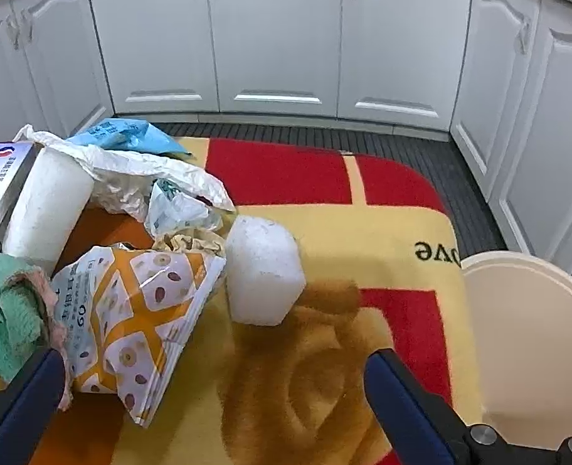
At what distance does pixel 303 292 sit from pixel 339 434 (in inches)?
3.65

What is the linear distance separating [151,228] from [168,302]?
2.65 inches

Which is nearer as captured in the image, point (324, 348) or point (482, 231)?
point (324, 348)

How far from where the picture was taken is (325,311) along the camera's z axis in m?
0.231

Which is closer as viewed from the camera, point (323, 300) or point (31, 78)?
point (323, 300)

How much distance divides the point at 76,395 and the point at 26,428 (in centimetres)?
12.7

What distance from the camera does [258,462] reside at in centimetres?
16.1

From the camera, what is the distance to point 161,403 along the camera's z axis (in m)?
0.179

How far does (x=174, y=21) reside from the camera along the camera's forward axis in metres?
1.204

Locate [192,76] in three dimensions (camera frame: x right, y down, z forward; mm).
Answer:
(-335, -596, 1360)

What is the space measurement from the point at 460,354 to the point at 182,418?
0.539 feet

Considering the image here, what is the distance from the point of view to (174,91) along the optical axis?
1.408 meters

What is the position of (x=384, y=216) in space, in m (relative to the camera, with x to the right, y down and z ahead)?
(0.078, -0.013, 0.297)

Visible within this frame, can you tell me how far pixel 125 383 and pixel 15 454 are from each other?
8.2cm

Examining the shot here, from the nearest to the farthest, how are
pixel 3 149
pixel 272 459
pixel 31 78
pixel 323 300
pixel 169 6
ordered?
pixel 272 459, pixel 323 300, pixel 3 149, pixel 31 78, pixel 169 6

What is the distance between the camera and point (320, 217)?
29.3 cm

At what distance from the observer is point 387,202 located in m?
0.311

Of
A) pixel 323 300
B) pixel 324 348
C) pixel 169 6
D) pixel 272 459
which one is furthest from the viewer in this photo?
pixel 169 6

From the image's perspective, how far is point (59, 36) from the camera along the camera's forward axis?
997 millimetres

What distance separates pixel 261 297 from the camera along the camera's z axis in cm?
20.1

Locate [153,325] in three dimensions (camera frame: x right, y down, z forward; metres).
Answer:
(-0.058, 0.041, 0.161)

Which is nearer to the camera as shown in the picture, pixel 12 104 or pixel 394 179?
pixel 394 179

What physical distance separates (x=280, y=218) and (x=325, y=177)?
69 millimetres
